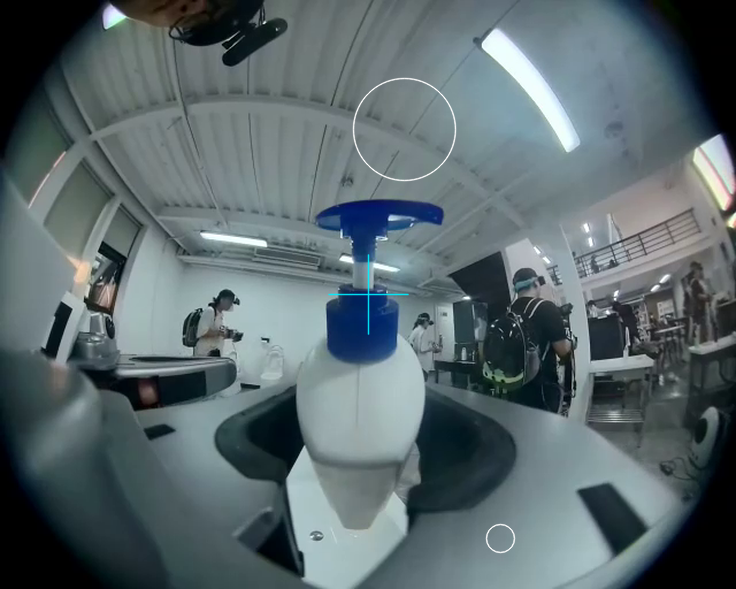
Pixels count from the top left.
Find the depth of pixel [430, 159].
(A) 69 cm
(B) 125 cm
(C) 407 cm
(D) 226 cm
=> (B)
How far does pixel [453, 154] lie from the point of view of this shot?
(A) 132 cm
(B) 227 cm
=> (A)
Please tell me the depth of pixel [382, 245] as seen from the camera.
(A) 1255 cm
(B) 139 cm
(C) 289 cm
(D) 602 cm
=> (C)
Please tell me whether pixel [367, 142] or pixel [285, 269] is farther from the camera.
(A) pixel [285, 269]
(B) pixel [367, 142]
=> (A)
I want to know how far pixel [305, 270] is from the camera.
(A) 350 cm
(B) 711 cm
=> (A)
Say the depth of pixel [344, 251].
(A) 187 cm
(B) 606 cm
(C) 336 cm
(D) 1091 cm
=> (C)
